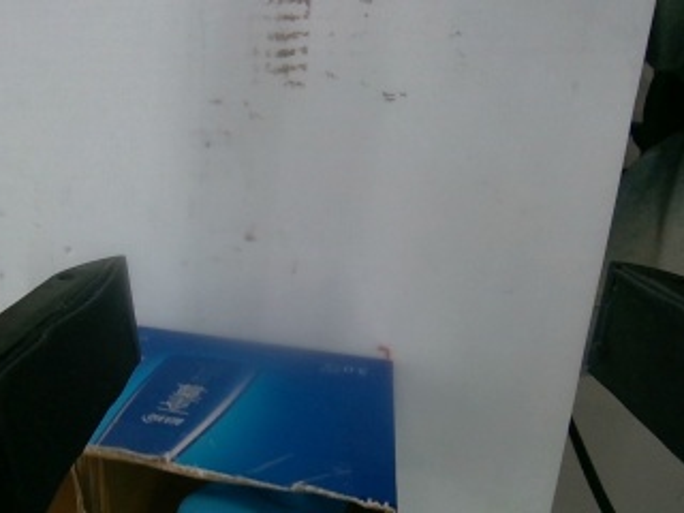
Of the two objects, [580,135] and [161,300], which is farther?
[161,300]

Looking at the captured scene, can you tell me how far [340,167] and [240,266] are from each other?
0.11m

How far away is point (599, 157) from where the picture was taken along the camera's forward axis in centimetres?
32.5

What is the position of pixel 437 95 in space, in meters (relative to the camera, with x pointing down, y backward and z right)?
(-0.112, -0.326, 0.065)

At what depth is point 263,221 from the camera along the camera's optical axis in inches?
13.84

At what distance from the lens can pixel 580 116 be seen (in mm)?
321

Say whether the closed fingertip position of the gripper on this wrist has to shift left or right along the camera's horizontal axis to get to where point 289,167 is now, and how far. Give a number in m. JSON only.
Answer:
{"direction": "left", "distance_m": 0.043}

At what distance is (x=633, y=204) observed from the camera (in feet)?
1.59

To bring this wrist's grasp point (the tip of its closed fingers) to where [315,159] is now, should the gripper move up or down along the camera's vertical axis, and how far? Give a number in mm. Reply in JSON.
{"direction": "up", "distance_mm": 79}

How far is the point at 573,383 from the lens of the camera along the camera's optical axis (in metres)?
0.36

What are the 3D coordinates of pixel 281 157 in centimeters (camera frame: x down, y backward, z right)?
(-7.3, -34.2, -4.6)

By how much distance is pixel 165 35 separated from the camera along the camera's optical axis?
33.2 centimetres

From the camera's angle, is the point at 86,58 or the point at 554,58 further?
the point at 86,58

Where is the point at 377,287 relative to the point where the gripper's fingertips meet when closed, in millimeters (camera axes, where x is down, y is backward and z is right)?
(16, -240, 23)

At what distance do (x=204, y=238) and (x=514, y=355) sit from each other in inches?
9.95

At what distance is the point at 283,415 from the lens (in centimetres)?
26.7

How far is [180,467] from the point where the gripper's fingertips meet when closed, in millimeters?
156

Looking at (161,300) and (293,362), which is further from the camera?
(161,300)

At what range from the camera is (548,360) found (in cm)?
35.3

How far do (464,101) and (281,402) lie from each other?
23.5 centimetres

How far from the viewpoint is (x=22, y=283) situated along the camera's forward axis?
379mm

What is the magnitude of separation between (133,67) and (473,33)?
0.806 ft

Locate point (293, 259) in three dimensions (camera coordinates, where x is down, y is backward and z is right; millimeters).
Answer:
(3, -355, -37)

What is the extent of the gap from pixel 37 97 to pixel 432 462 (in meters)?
0.43

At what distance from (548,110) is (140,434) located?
322 millimetres
